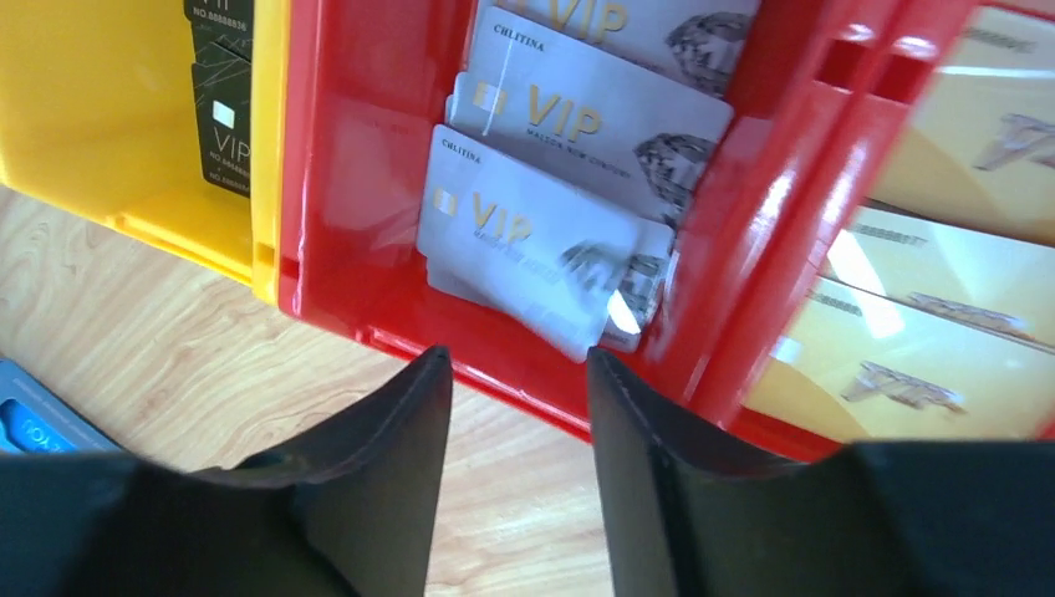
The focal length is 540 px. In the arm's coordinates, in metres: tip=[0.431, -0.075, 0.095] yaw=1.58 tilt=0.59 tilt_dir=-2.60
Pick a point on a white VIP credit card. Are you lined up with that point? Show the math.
White VIP credit card: pixel (529, 236)
Spot straight below the gripper: (558, 288)
Gap right in the picture ≈ -0.011 m
Gap up in the picture ≈ 0.019 m
Picture right, in the arm's axes = (cos(yaw), sin(yaw)) = (cos(1.58), sin(1.58)) = (-0.009, 1.000)
Picture up, in the arm's axes = (-sin(yaw), cos(yaw)) = (-1.000, -0.009)
Move = gap right × picture right + gap up × picture up = -0.011 × (-0.009, 1.000) + 0.019 × (-1.000, -0.009) = (-0.019, -0.011) m
New position = tip + move = (0.431, -0.075) + (-0.019, -0.011) = (0.412, -0.086) m
Distance to move = √((-0.019)² + (-0.011)²) = 0.022 m
Lined up (within 0.02 m)? 0.022 ≥ 0.02, so no
